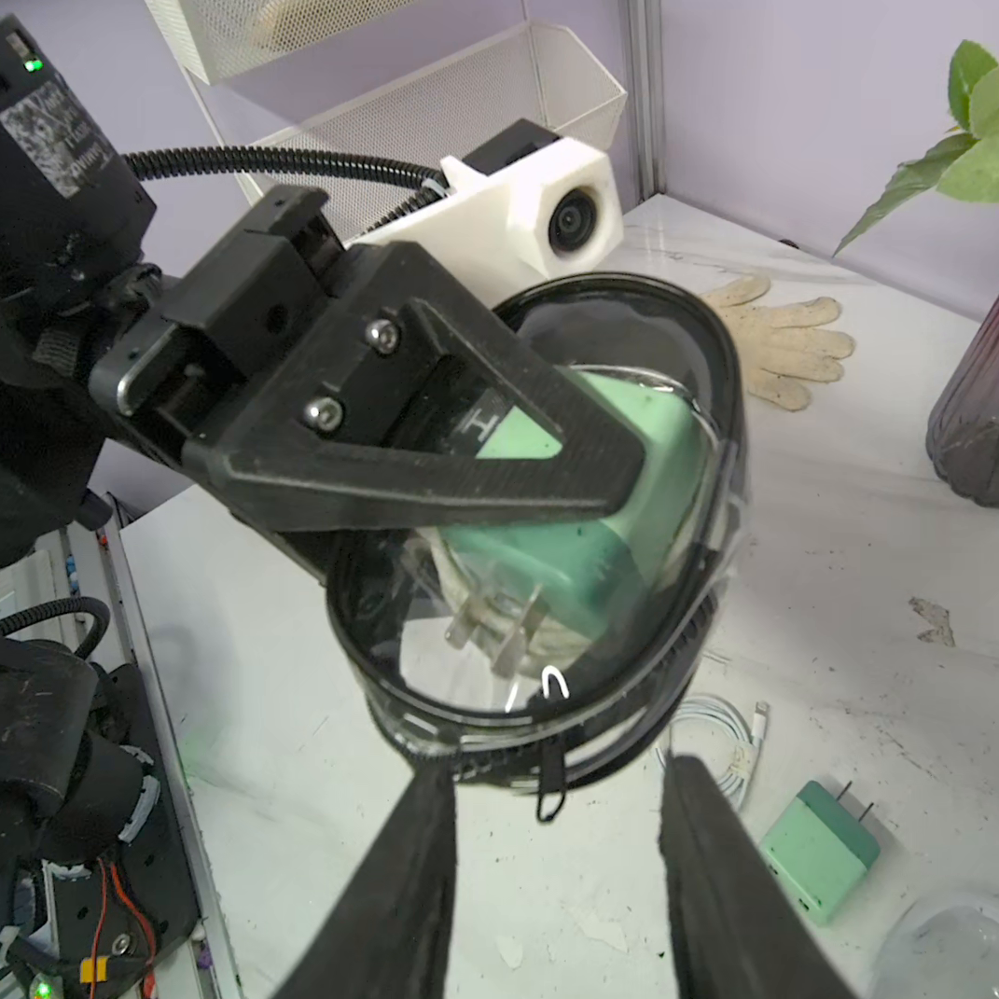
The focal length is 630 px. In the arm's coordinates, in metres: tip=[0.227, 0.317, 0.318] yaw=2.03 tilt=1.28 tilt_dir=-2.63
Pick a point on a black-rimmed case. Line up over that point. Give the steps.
Black-rimmed case: pixel (587, 666)
Going straight down, the gripper lands: below the image
Offset right in the image ~ 0.005 m
Offset up in the image ~ 0.020 m
Image right, in the arm's axes = (cos(yaw), sin(yaw)) = (cos(2.03), sin(2.03)) = (-0.443, 0.896)
Image up, in the arm's axes = (-sin(yaw), cos(yaw)) = (-0.896, -0.443)
Move = offset right * image right + offset up * image up = 0.005 * (-0.443, 0.896) + 0.020 * (-0.896, -0.443) = (-0.020, -0.004) m
New position = tip + move = (0.227, 0.317) + (-0.020, -0.004) = (0.207, 0.313) m
Distance to move = sqrt((-0.020)**2 + (-0.004)**2) = 0.02040 m
Already lined up (within 0.02 m)? 0.02040 >= 0.02, so no
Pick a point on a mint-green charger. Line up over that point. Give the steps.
Mint-green charger: pixel (569, 559)
Going straight down, the gripper lands: below the image
Offset right in the image ~ 0.004 m
Offset up in the image ~ 0.033 m
Image right, in the arm's axes = (cos(yaw), sin(yaw)) = (cos(2.03), sin(2.03)) = (-0.443, 0.896)
Image up, in the arm's axes = (-sin(yaw), cos(yaw)) = (-0.896, -0.443)
Move = offset right * image right + offset up * image up = 0.004 * (-0.443, 0.896) + 0.033 * (-0.896, -0.443) = (-0.031, -0.011) m
New position = tip + move = (0.227, 0.317) + (-0.031, -0.011) = (0.196, 0.306) m
Distance to move = sqrt((-0.031)**2 + (-0.011)**2) = 0.033 m
Already lined up (within 0.02 m)? 0.033 >= 0.02, so no
